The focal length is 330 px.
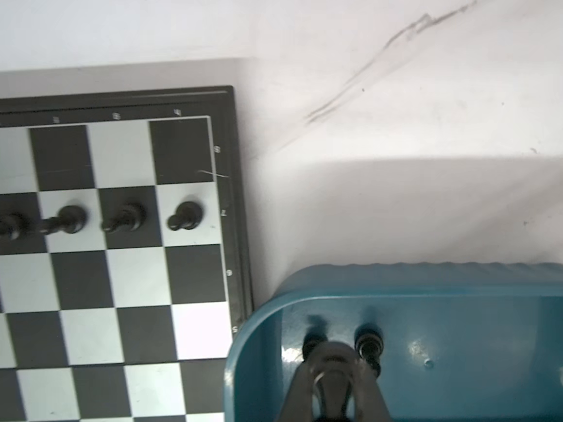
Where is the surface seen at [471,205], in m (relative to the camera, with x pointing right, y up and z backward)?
(0.125, 0.003, -0.198)

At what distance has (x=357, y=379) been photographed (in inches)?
3.29

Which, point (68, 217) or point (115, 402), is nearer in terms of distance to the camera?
point (68, 217)

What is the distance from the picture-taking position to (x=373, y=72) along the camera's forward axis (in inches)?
7.60

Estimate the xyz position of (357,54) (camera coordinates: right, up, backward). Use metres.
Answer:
(0.047, 0.091, -0.193)

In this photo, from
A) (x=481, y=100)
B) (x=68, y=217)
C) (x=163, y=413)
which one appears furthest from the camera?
(x=163, y=413)

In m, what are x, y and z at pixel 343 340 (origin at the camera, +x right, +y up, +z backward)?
(0.044, -0.083, -0.225)

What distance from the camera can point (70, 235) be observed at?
8.71 inches

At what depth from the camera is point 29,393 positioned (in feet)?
0.812

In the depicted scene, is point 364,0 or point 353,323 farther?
point 353,323

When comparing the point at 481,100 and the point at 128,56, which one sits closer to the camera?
the point at 481,100

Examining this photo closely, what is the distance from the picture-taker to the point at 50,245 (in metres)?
0.224

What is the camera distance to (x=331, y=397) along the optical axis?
8.5 cm

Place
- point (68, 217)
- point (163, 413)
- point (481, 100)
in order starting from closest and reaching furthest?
point (481, 100) → point (68, 217) → point (163, 413)

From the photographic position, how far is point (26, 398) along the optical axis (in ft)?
0.815

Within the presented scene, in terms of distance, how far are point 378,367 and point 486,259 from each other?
0.099m

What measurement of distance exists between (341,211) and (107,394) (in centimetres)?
19.1

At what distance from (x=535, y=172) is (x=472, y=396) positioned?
0.153 m

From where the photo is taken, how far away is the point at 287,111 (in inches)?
8.10

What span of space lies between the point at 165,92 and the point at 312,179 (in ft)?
0.317

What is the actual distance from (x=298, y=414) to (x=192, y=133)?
0.159 m

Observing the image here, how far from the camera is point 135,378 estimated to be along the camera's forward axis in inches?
9.21

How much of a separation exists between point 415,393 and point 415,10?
0.239 metres
